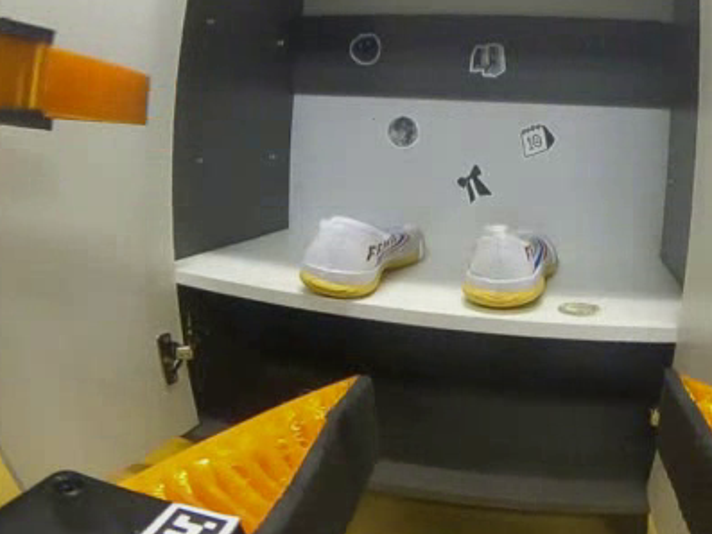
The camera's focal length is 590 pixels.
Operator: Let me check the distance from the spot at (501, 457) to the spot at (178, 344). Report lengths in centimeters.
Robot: ~33.5 cm.
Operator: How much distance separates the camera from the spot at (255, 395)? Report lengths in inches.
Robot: ~26.4 in.
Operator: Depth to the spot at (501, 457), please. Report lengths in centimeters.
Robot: ~53.4 cm.
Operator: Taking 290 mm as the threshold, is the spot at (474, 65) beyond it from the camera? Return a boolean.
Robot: True
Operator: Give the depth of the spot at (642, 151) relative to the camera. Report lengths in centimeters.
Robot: ~61.2 cm.
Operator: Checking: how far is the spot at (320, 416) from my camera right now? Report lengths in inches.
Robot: ~5.5 in.
